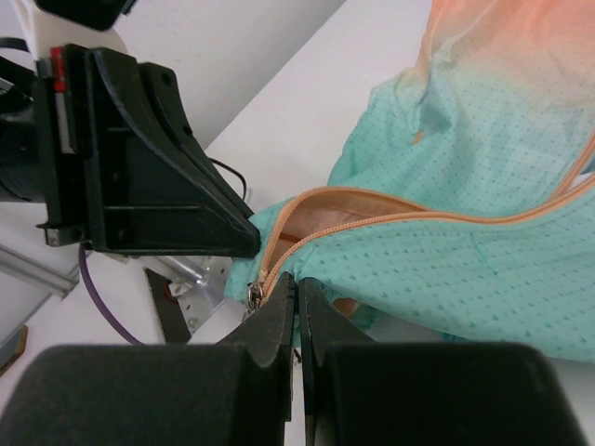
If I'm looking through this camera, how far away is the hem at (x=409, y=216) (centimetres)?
about 20.0 cm
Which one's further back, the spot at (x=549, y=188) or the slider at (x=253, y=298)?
the spot at (x=549, y=188)
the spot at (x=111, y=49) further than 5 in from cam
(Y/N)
Y
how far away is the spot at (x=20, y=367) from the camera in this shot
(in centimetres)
about 60.5 cm
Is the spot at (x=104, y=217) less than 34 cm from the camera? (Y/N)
Y
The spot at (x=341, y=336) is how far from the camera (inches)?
about 3.3 in
